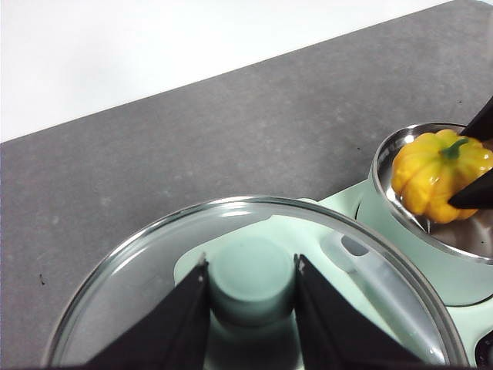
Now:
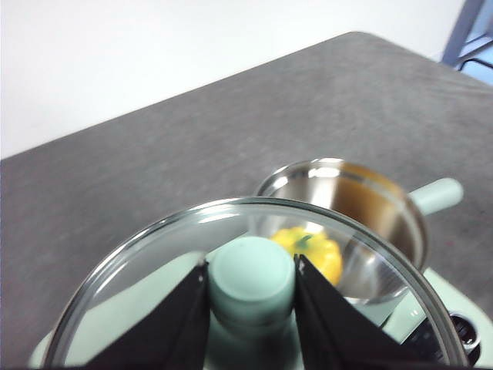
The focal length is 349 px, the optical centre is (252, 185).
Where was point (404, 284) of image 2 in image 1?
moved
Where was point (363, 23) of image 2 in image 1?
out of view
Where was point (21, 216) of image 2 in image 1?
[139, 156]
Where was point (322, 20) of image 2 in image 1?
out of view
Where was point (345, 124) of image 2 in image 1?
[451, 96]
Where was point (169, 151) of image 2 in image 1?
[268, 110]
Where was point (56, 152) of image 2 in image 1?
[166, 103]
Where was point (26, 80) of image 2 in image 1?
[148, 32]
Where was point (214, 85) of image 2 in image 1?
[311, 48]
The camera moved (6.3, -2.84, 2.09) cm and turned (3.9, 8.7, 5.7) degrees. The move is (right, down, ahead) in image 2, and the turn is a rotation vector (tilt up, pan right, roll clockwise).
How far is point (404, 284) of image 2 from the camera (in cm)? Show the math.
Same point in image 1: it moved, so can't triangulate
Depth by eye ≈ 16.1 cm
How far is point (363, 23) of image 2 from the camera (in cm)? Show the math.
Same point in image 1: out of view, so can't triangulate
Depth by eye ≈ 96.6 cm
